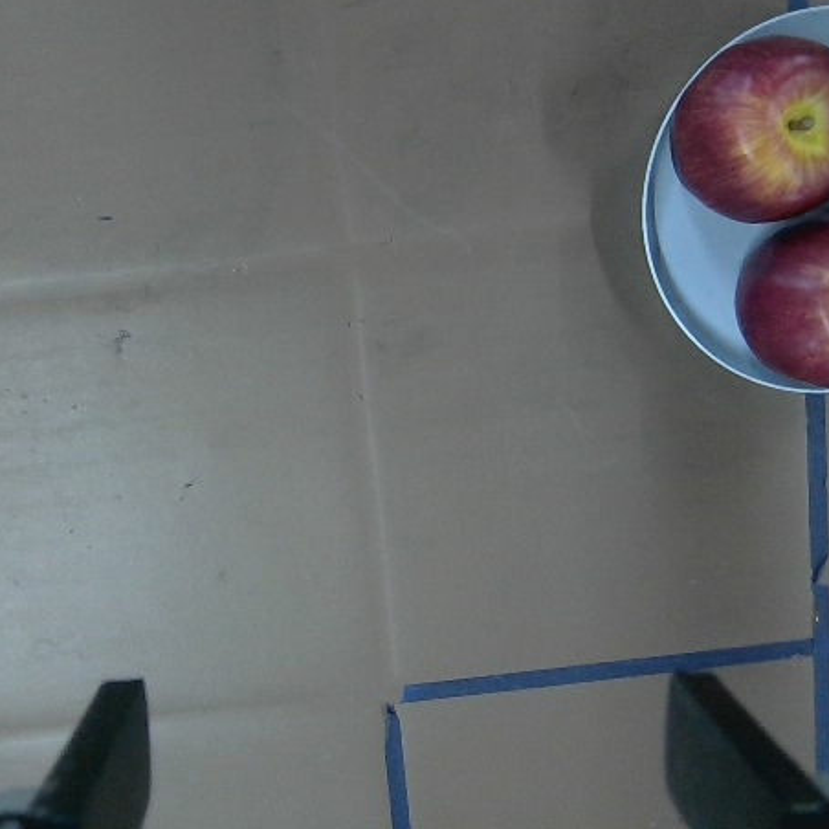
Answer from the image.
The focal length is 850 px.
With sorted(objs, key=lambda o: o.x), would the apple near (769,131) appear before or after a detection at the image's centre column?
Answer: After.
Would cropping away the left half of this picture keep the part of the plate near (696,250) in view?
Answer: Yes.
